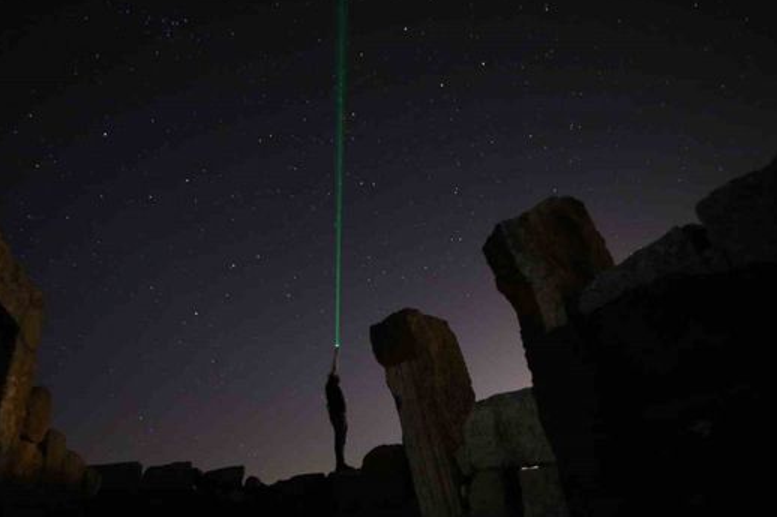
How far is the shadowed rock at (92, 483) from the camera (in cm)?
641.4
